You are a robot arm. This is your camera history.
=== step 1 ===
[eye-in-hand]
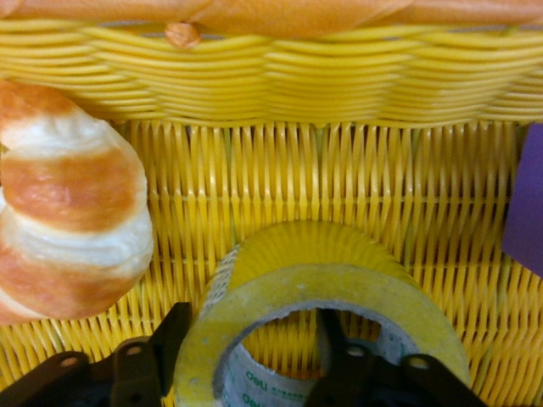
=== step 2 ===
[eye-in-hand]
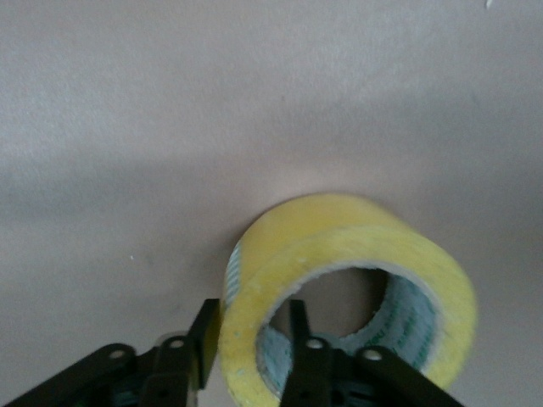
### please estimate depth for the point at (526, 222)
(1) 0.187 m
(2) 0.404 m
1

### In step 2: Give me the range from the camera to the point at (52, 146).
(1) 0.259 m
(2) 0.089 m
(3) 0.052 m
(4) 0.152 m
4

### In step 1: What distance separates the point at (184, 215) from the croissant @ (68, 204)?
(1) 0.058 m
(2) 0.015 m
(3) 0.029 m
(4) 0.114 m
1

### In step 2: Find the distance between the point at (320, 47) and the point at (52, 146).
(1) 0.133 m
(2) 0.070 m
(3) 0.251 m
1

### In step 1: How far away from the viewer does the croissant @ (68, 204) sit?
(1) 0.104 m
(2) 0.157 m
1

